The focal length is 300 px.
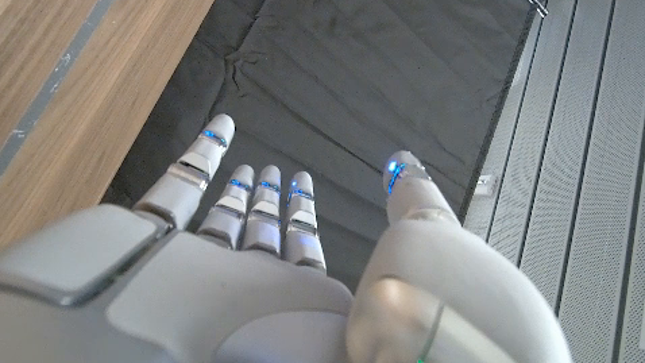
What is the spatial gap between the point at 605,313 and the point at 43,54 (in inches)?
63.06

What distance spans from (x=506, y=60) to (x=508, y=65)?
0.057ft

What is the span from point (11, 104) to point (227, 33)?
482 mm

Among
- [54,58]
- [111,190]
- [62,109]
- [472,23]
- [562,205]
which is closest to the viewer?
[54,58]

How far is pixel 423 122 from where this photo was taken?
86.9 centimetres

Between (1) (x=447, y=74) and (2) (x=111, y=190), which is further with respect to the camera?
(1) (x=447, y=74)

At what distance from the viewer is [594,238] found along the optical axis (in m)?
1.190

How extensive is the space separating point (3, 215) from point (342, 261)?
61.7cm

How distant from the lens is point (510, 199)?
5.154 ft

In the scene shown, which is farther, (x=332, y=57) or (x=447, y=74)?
(x=447, y=74)

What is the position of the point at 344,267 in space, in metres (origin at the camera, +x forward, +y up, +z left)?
(0.760, -0.202, -0.056)

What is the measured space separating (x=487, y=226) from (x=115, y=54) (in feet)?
5.901

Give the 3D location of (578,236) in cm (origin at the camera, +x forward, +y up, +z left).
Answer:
(124.5, -21.0, -104.8)

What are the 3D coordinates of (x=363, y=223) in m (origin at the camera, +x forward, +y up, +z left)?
(0.784, -0.101, -0.107)

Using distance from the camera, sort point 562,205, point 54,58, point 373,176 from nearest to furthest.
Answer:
point 54,58 < point 373,176 < point 562,205

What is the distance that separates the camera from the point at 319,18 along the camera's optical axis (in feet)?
2.380

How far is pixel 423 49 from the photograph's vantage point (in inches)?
34.04

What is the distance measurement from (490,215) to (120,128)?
1769 millimetres

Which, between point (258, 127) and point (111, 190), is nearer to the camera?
point (111, 190)

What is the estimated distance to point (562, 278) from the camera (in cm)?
126.6

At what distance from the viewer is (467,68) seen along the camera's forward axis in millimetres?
943

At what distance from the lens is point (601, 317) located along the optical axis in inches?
43.62

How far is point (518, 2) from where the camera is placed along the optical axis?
41.56 inches
